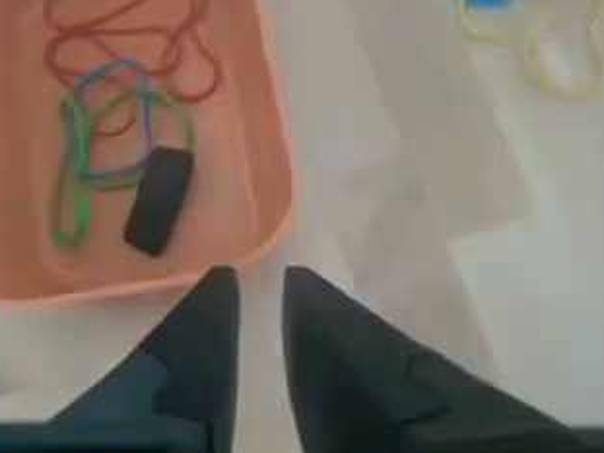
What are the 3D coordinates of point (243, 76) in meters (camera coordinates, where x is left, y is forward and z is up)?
(0.030, 0.320, 0.076)

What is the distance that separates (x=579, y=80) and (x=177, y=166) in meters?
0.20

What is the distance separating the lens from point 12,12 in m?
0.32

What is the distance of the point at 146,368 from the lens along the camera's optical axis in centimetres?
7.0

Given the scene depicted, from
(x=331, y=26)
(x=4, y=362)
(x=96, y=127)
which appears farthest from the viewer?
(x=331, y=26)

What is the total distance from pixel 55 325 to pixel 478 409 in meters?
0.27

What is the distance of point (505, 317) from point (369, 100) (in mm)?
123

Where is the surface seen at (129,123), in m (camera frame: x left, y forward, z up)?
(0.090, 0.317, 0.053)

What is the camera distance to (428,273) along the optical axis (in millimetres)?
312

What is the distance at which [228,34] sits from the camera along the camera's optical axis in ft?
1.08

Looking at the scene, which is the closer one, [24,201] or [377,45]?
[24,201]

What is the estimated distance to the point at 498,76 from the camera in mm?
338

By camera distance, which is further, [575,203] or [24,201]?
[575,203]

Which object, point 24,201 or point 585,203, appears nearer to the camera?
point 24,201

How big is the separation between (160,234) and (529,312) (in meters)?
0.17

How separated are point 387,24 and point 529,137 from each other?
92 mm

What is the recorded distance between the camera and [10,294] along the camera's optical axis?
0.24 meters

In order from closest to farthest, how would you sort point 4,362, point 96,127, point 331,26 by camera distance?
point 4,362
point 96,127
point 331,26

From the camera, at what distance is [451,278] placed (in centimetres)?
31.2

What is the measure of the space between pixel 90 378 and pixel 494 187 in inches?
8.46

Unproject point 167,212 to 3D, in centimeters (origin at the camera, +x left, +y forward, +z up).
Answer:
(6.4, 29.4, 0.6)

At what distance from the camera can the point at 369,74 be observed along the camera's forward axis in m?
0.34

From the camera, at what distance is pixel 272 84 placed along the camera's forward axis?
248 millimetres
